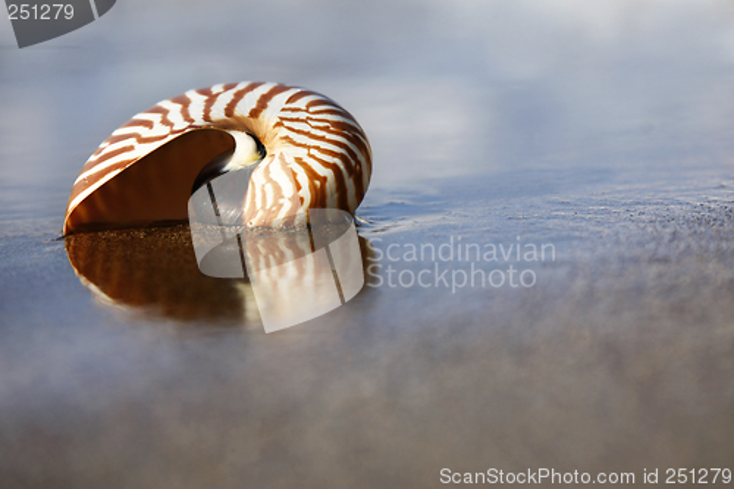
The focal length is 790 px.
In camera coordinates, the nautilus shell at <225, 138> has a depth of 39.7 centimeters.
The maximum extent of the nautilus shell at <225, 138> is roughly 14.5 centimeters.
